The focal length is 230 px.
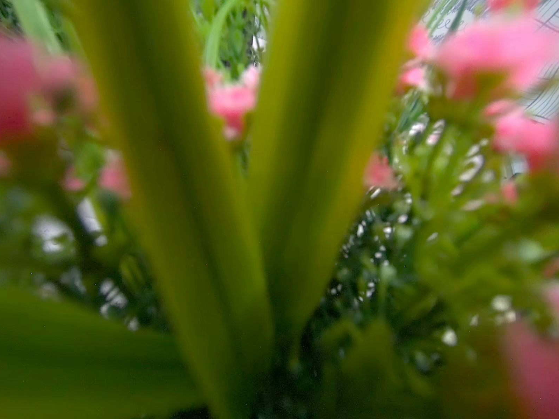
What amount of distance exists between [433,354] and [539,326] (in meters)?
0.07

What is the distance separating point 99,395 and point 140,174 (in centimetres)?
5.4

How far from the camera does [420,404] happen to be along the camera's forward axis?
7.4 cm

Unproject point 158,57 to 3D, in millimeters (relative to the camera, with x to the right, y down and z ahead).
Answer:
(-19, -22, 36)

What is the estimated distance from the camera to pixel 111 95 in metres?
0.04

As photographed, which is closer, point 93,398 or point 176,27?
point 176,27

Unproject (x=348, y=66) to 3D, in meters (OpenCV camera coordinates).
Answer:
(0.016, -0.031, 0.054)

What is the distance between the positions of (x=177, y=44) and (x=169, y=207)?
27 mm

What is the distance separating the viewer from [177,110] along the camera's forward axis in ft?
0.14

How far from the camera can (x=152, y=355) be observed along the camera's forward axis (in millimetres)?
79

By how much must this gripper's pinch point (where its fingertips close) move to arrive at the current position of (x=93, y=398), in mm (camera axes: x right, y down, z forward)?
(-46, -6, -39)

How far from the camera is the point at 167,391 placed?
70 mm

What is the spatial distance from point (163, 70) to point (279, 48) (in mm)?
26

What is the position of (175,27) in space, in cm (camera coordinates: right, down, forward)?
(-1.6, -2.6, 3.5)

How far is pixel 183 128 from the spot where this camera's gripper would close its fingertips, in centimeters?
8.4

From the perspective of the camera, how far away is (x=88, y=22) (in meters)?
0.03

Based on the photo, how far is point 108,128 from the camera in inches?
1.56

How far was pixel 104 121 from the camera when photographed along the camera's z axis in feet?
0.13

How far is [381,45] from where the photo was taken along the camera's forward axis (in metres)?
0.04
